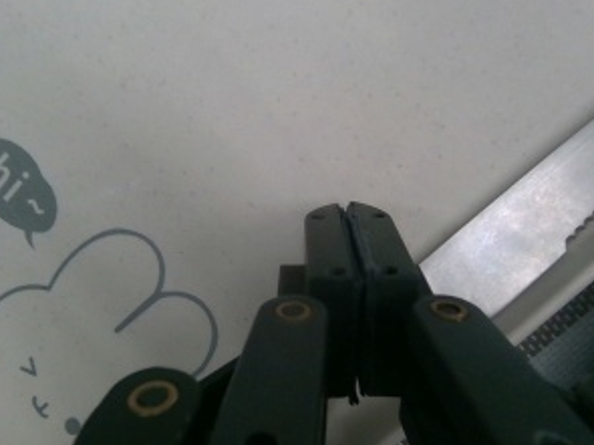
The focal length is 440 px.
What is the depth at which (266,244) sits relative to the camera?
0.116m

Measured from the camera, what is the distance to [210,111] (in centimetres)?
12.0

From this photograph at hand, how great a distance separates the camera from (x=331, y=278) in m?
0.077

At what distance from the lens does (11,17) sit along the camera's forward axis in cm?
12.8

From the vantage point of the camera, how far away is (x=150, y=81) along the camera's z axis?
0.122 meters

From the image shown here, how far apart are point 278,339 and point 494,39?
96mm

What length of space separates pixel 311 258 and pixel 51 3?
4.42 inches

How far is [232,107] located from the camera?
119 millimetres

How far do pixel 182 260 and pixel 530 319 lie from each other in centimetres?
8.5

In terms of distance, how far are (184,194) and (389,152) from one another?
0.056 metres

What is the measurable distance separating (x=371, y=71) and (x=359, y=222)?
0.156ft

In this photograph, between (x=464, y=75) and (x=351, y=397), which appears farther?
(x=464, y=75)

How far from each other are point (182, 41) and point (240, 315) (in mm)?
77

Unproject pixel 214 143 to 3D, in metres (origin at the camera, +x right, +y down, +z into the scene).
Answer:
(-0.022, -0.021, 0.119)

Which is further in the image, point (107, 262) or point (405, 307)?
point (107, 262)

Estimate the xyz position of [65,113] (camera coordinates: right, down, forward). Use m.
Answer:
(-0.066, -0.031, 0.125)

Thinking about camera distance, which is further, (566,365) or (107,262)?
(107,262)

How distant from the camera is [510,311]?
0.323 feet

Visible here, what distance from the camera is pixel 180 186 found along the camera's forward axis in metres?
0.120

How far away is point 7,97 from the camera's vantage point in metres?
0.127

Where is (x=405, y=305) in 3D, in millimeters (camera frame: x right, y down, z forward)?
(19, 15, 77)
